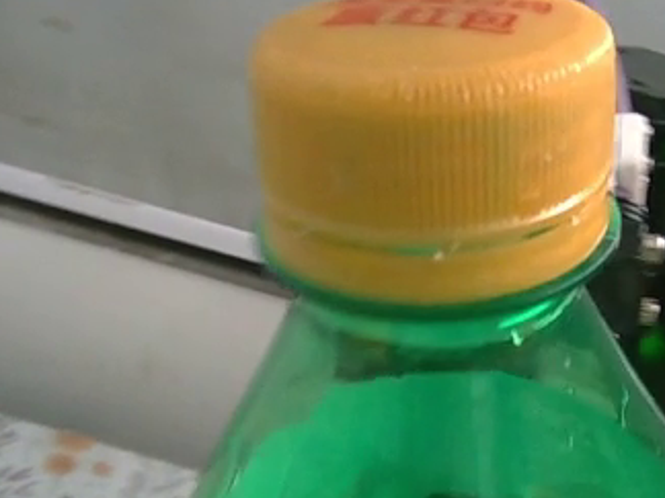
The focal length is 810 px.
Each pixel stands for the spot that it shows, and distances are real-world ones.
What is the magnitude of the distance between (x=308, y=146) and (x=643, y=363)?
235mm

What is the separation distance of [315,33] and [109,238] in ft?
2.728

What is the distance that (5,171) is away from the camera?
0.837m

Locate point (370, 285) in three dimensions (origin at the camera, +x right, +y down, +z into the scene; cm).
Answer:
(0.3, 0.3, 6.7)

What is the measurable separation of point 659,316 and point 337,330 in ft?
0.711

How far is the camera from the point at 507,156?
0.061 metres

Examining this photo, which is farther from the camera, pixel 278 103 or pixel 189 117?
pixel 189 117

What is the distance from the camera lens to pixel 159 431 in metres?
0.936

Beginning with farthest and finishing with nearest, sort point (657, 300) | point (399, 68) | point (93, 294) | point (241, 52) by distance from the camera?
point (93, 294) > point (241, 52) > point (657, 300) > point (399, 68)

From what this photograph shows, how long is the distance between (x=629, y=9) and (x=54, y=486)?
65.8 cm

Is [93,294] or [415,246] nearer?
[415,246]

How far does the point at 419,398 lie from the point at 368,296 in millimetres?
12

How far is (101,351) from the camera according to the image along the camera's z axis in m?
0.917

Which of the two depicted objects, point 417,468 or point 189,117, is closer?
point 417,468

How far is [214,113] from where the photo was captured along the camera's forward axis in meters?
0.782

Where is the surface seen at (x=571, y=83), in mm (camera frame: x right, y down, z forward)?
(18, -13, 62)

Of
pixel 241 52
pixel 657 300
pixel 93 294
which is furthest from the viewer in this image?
pixel 93 294

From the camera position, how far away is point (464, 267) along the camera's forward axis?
0.213 feet

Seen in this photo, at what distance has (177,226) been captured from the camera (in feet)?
2.708

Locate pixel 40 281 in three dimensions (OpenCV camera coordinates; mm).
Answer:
(-317, 36, 899)

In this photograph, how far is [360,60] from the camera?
6.1cm

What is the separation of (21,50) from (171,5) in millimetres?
158

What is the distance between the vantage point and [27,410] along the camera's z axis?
95.3 cm
